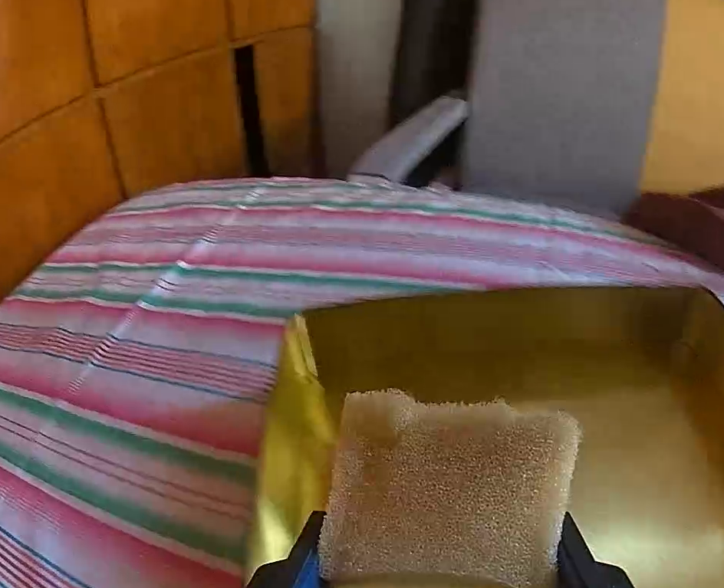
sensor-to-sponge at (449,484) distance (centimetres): 9
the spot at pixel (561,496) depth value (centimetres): 9
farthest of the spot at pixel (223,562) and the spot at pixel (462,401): spot at pixel (462,401)
